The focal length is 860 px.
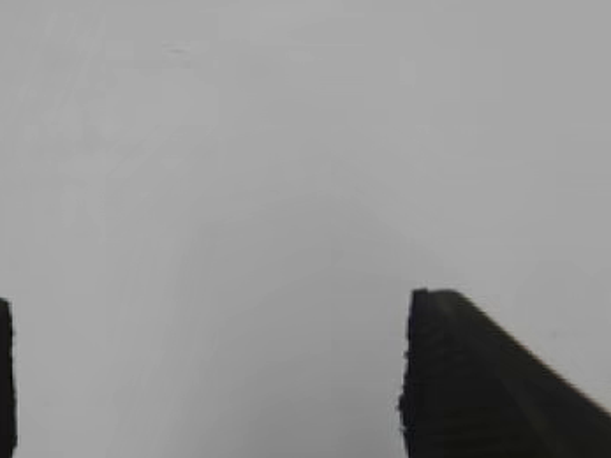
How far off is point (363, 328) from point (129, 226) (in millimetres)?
121

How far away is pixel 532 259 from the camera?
42.1 cm

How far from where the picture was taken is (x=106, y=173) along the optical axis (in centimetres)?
42.7

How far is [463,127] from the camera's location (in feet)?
1.517

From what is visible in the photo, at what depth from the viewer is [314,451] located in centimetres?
36.1

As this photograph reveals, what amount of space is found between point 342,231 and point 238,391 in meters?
0.096

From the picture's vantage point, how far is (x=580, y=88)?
1.588 ft

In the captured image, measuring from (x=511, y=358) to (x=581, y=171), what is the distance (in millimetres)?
372

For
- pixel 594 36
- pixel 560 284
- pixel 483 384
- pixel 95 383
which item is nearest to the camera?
pixel 483 384

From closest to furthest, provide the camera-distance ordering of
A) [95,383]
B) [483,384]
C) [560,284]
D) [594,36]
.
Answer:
[483,384] < [95,383] < [560,284] < [594,36]

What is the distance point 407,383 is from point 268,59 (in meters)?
0.376

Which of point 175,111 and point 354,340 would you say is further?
point 175,111

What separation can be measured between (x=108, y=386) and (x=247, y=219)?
10.5 cm

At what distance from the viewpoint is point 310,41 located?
0.489m

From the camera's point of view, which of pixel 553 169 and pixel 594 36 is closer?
pixel 553 169

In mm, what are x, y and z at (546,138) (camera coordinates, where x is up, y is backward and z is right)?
(48, -463, 125)

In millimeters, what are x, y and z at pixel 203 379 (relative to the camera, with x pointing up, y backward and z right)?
(-65, -373, -44)

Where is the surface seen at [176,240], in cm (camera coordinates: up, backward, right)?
(-0.6, -40.9, -6.1)

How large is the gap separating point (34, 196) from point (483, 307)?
0.220m

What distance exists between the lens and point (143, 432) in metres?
0.358

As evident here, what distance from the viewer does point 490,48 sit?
49.7cm

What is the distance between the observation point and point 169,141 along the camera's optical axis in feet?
1.447

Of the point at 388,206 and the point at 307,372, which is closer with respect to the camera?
the point at 307,372
